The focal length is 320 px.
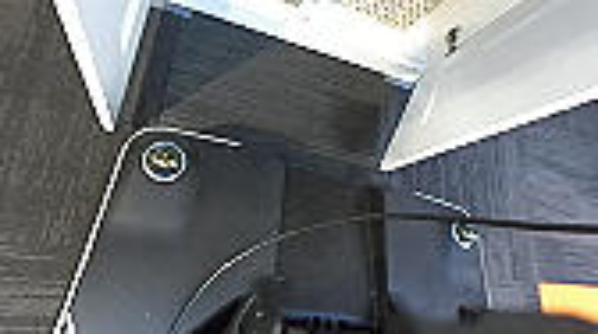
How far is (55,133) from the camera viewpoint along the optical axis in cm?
62.0

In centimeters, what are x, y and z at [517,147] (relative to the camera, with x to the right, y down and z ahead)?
(82.4, -10.5, 117.2)

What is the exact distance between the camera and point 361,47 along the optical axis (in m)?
0.917

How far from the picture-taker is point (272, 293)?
431 millimetres

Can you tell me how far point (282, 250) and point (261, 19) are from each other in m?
0.634

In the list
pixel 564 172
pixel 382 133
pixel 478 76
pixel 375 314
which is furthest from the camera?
pixel 564 172

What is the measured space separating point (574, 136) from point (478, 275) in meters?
1.182

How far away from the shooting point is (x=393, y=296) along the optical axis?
51.3 cm

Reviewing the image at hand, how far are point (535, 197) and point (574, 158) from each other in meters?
0.369

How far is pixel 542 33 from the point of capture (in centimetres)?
60.6

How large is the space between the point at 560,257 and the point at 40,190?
151.7 cm

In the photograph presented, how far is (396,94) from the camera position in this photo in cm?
102.8

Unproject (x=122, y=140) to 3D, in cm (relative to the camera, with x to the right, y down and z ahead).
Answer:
(-36.2, -7.5, 66.9)

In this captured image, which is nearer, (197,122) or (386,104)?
(197,122)

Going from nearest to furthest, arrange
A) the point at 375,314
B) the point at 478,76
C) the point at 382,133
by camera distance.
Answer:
the point at 375,314 → the point at 478,76 → the point at 382,133

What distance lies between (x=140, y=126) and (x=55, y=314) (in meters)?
0.388

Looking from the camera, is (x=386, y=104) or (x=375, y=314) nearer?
(x=375, y=314)

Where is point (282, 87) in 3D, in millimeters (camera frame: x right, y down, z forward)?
(-32, -241, 863)

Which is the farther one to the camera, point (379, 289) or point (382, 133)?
point (382, 133)

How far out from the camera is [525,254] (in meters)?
1.053

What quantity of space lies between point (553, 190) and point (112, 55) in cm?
146.6

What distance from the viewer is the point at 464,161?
1.057 meters

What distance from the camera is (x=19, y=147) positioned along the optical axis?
0.590 metres
